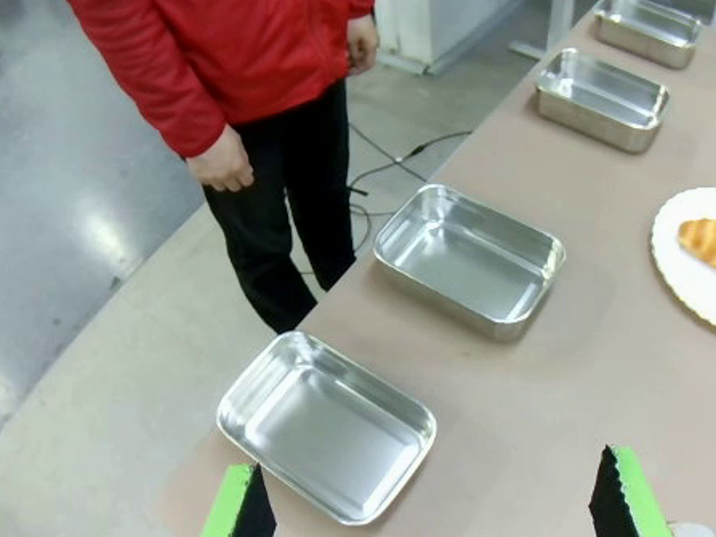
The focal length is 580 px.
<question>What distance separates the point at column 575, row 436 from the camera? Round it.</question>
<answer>52 centimetres.</answer>
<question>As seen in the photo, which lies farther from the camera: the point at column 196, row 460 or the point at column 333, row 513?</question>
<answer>The point at column 196, row 460.</answer>
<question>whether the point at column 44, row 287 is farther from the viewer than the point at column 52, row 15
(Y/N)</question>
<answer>N.</answer>
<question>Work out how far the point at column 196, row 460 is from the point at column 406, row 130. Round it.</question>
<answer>180 centimetres.</answer>
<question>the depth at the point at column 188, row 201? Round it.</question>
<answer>210 centimetres.</answer>
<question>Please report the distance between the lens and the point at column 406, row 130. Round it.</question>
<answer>216 centimetres.</answer>
